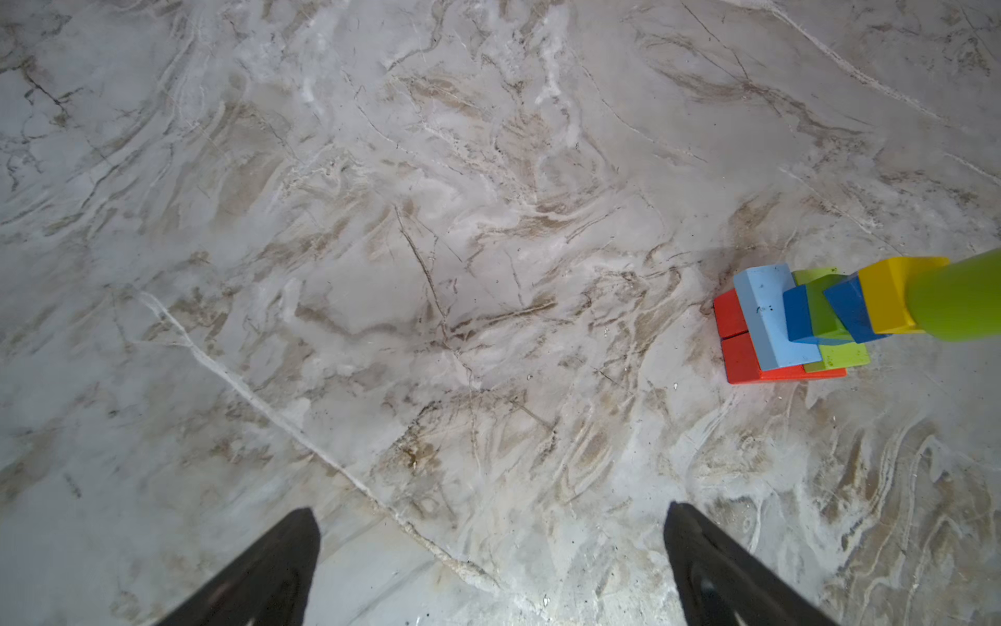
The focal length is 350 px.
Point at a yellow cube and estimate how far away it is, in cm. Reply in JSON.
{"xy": [884, 279], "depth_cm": 16.4}
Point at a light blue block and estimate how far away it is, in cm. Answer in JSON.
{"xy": [763, 283], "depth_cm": 22.2}
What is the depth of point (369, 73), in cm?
29.4
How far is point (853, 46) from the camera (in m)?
0.33
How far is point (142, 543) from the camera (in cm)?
20.9
